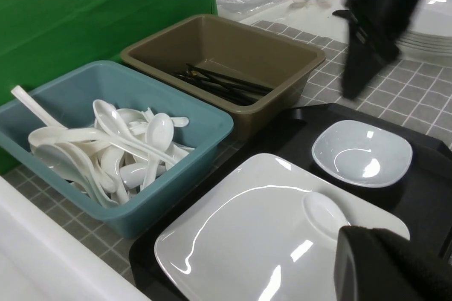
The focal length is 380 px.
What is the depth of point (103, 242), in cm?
48.9
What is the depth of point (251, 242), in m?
0.47
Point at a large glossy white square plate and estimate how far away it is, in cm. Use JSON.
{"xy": [241, 250], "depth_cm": 46.3}
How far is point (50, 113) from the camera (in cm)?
61.0
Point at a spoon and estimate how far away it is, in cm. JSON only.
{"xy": [326, 217], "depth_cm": 46.9}
